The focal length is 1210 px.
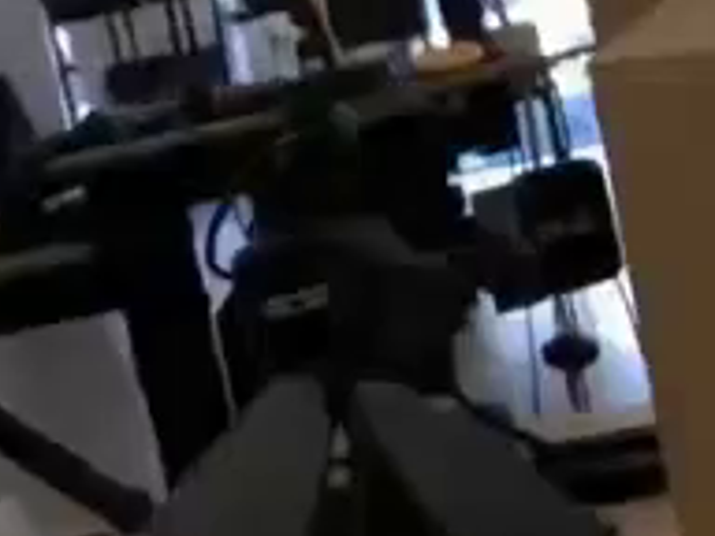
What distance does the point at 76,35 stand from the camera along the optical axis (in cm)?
453.5

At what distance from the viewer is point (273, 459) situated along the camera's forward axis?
86 millimetres

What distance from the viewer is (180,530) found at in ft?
0.240

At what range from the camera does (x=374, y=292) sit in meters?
0.537

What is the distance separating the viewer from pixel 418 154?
61.0 cm
